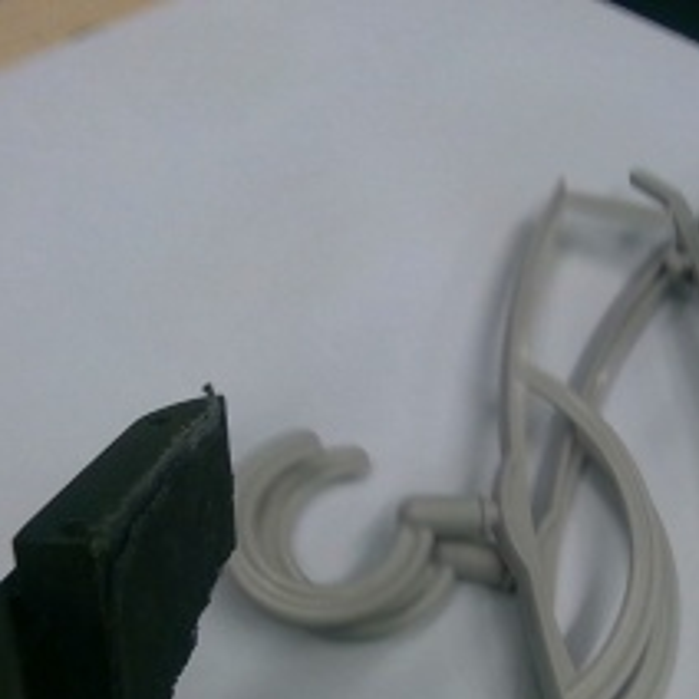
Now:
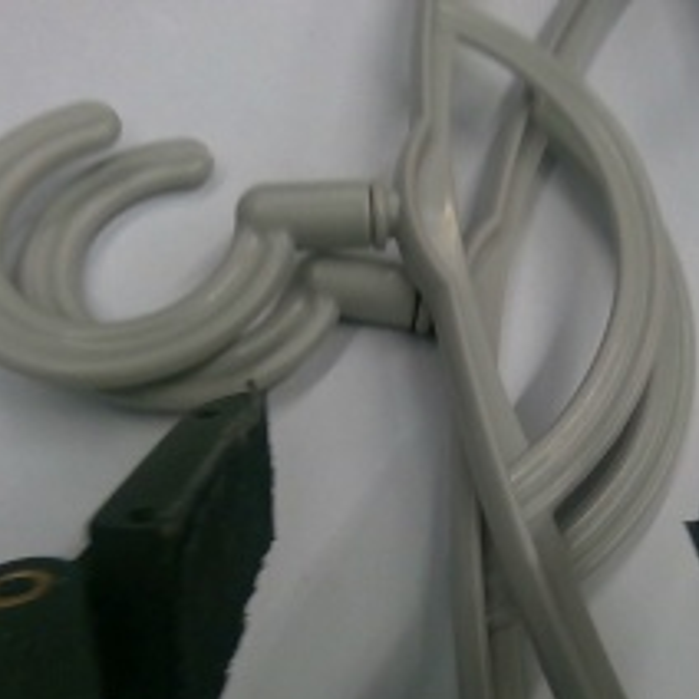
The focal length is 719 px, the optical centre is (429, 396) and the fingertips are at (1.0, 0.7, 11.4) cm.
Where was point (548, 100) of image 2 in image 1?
[585, 429]
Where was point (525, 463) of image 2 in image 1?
[575, 686]
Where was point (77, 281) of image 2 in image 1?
[291, 545]
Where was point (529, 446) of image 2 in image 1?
[576, 674]
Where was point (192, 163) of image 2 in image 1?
[358, 463]
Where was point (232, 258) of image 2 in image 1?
[396, 544]
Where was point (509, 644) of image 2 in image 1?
out of view
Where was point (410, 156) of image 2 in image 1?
[503, 477]
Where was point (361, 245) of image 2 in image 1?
[472, 536]
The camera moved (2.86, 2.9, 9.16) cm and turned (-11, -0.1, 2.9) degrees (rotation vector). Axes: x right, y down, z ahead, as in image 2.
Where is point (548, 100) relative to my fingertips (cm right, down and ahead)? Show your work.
Same point in image 1: (585, 429)
Lens distortion: small
Corrected for the turn = (585, 429) rotated by (11, 0.1, -2.9) degrees = (586, 282)
Disparity in y = 282 − 100 = 182 px
Pixels from centre = 282 − 396 = -114 px
Depth = (focal length × move down − pixels from centre × move ahead) ÷ disparity = (719 × 2.9 − (-114) × 9.16) ÷ 182 = (2085.1 − (-1044.24)) ÷ 182 = 3129.34 ÷ 182 = 17.2 cm
Right of the camera = (x − centre x) × depth ÷ focal length = (548 − 429) × 17.2 ÷ 719 = 2.8 cm
Down from the camera = (y − centre y) × depth ÷ focal length = (100 − 396) × 17.2 ÷ 719 = -7.1 cm
From the fingertips = (right, down, depth) − fingertips = (2.8, -7.1, 17.2) − (1.0, 0.7, 11.4) = (1.8, -7.8, 5.8) cm
Would the fingertips close on that exact spot? no
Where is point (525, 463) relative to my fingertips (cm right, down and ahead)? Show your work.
Same point in image 1: (575, 686)
Lens distortion: small
Corrected for the turn = (575, 686) rotated by (11, 0.1, -2.9) degrees = (579, 528)
Disparity in y = 528 − 463 = 65 px
Pixels from centre = 528 − 396 = 132 px
Depth = (focal length × move down − pixels from centre × move ahead) ÷ disparity = (719 × 2.9 − 132 × 9.16) ÷ 65 = (2085.1 − 1209.12) ÷ 65 = 875.98 ÷ 65 = 13.5 cm
Right of the camera = (x − centre x) × depth ÷ focal length = (525 − 429) × 13.5 ÷ 719 = 1.8 cm
Down from the camera = (y − centre y) × depth ÷ focal length = (463 − 396) × 13.5 ÷ 719 = 1.3 cm
From the fingertips = (right, down, depth) − fingertips = (1.8, 1.3, 13.5) − (1.0, 0.7, 11.4) = (0.8, 0.6, 2.1) cm
Would the fingertips close on that exact spot? no
